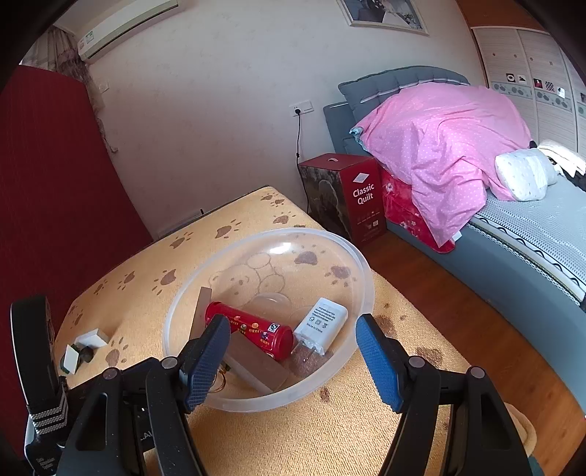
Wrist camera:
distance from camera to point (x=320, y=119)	145.8 centimeters.
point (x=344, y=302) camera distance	21.8 centimeters.
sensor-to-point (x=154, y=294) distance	33.0 centimeters.
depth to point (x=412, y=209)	107.4 centimeters.
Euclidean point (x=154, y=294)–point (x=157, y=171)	136.6 centimeters.
